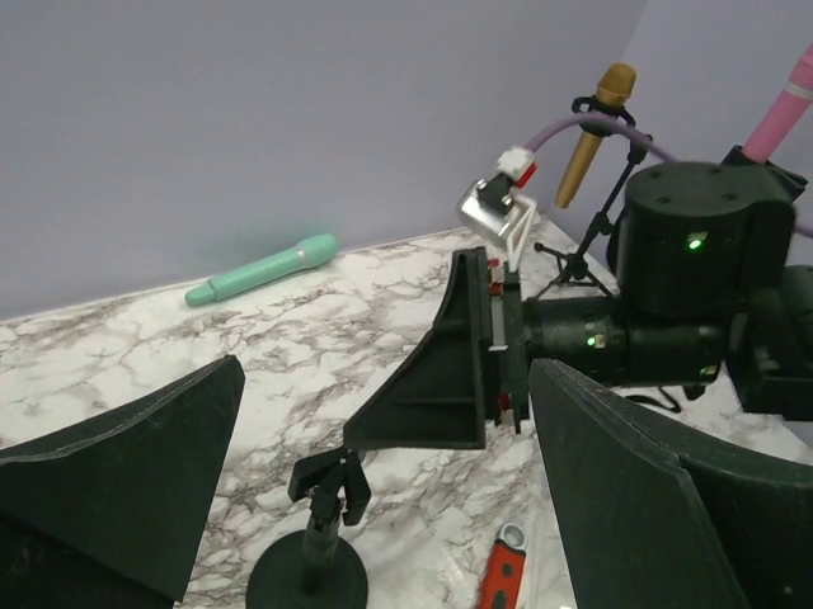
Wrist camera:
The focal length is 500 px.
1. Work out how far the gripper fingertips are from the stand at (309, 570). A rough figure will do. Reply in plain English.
The straight-line distance between the gripper tips and the stand at (309, 570) is 0.32 meters.
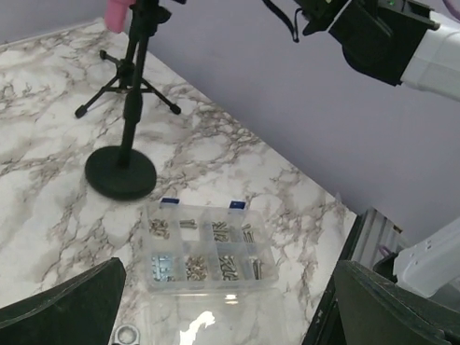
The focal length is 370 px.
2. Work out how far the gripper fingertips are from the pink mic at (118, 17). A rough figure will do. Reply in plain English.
The straight-line distance between the gripper tips and the pink mic at (118, 17) is 0.38 meters.
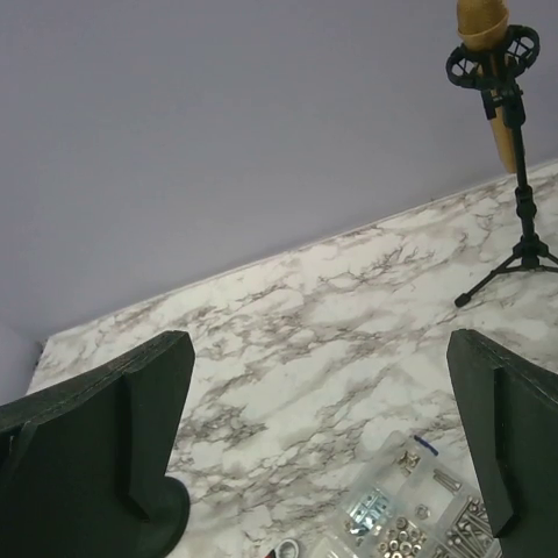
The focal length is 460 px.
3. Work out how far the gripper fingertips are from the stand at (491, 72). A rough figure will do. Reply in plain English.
The straight-line distance between the gripper tips and the stand at (491, 72) is 0.43 meters.
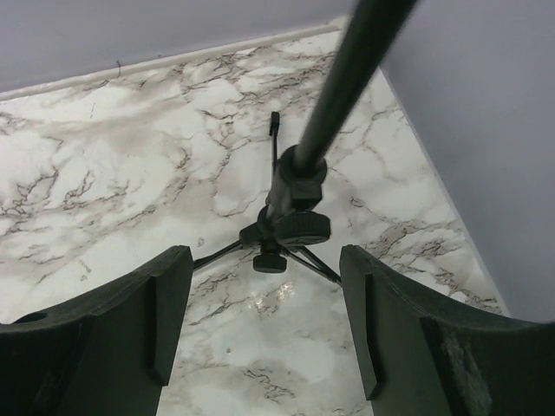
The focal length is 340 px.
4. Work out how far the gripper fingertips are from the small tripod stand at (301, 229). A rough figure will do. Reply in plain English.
The straight-line distance between the gripper tips and the small tripod stand at (301, 229) is 0.03 meters.
